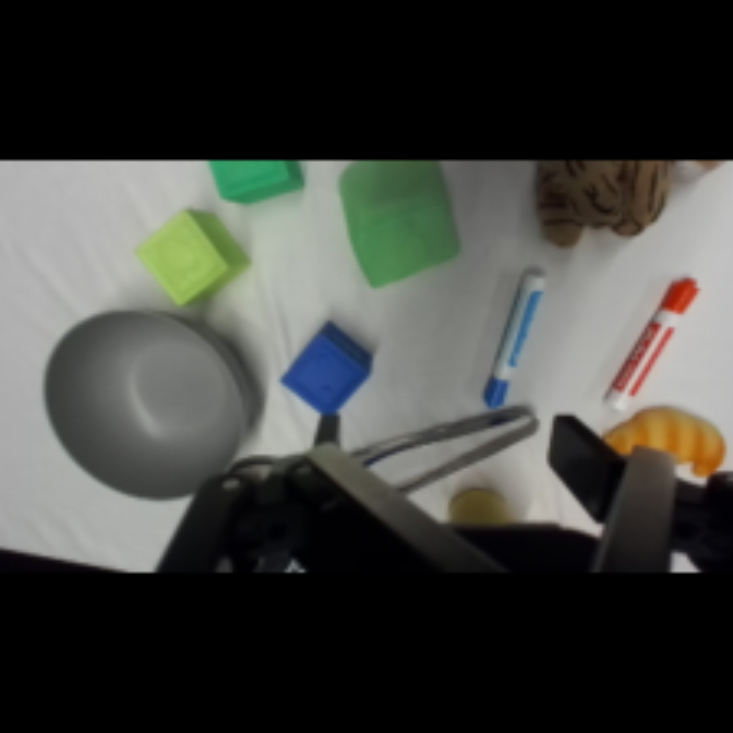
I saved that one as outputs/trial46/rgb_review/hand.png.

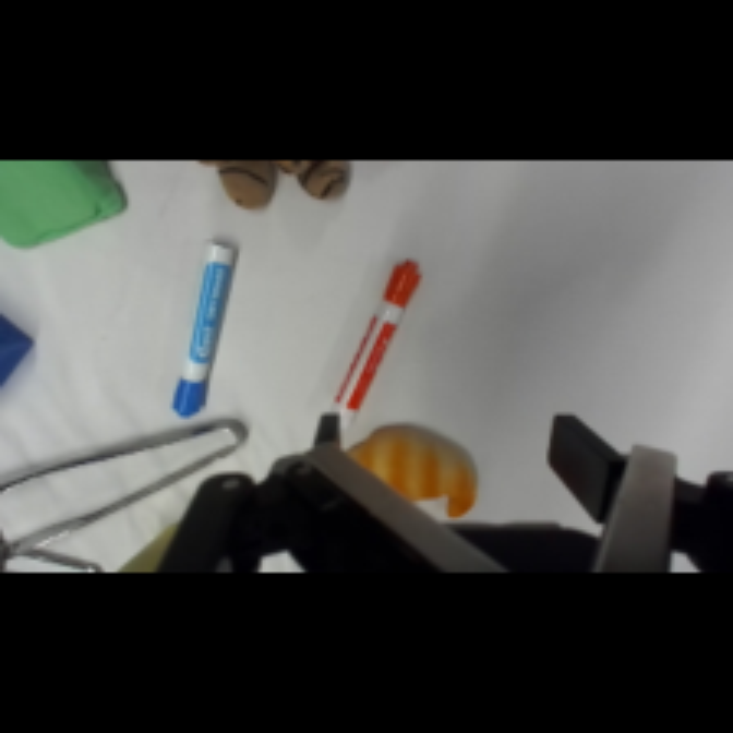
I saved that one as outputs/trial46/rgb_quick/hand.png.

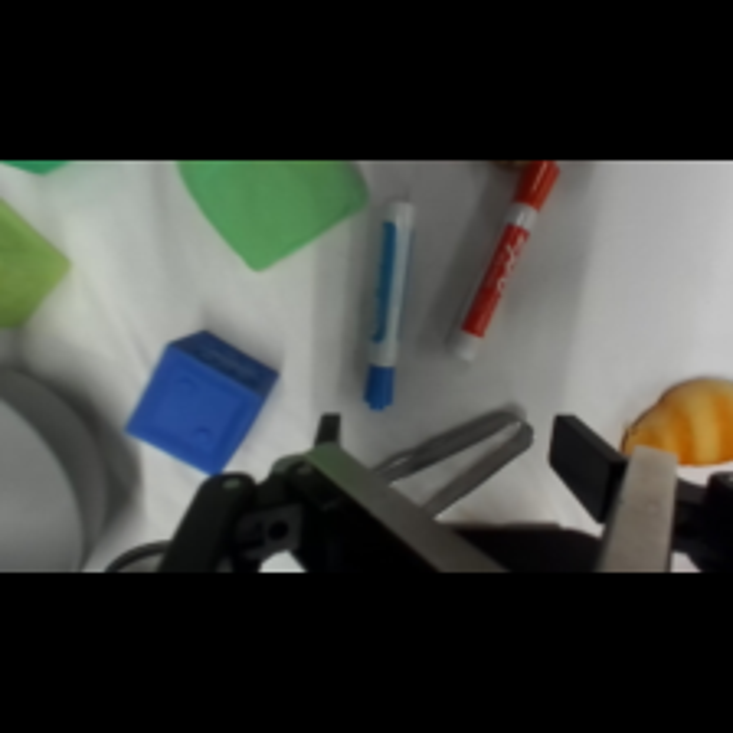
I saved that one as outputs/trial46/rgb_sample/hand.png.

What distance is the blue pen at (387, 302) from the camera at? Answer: It's about 230 mm away.
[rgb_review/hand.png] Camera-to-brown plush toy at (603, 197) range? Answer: Its depth is about 275 mm.
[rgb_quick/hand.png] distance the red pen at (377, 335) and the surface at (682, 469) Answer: It comes to 241 mm.
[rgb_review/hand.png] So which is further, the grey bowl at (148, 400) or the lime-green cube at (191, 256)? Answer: That would be the grey bowl.
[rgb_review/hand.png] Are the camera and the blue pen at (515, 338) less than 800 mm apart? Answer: Yes.
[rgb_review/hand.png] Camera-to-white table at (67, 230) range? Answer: The white table at (67, 230) sits about 353 mm away.
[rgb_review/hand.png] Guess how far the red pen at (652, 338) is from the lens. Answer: I'd say 332 mm.
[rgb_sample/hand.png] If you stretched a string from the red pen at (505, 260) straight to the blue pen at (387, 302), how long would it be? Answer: It comes to 70 mm.
